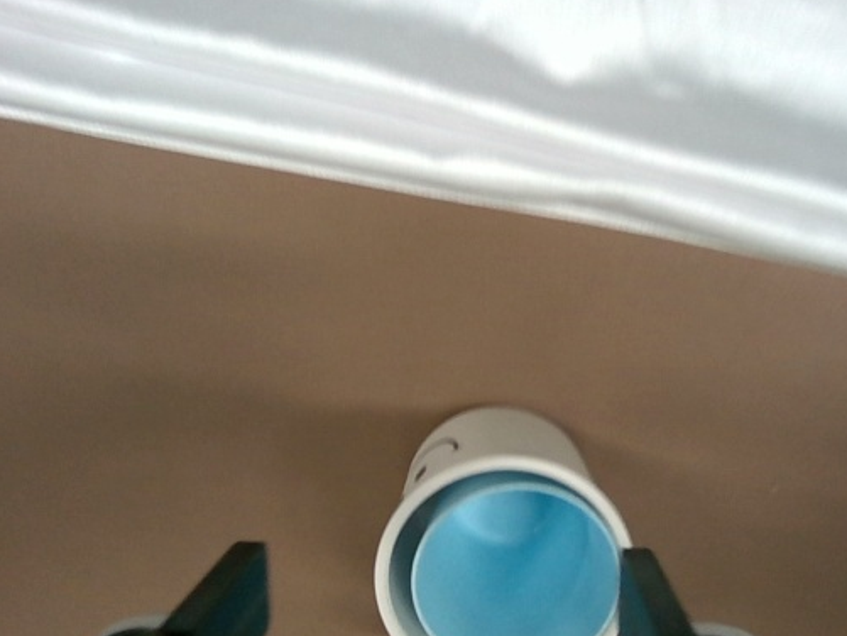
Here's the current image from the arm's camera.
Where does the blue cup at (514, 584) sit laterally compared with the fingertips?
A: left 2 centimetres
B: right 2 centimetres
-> B
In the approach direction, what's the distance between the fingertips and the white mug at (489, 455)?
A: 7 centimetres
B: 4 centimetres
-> A
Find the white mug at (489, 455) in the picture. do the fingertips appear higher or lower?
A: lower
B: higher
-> A
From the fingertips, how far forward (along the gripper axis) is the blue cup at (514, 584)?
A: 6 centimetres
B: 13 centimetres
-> B
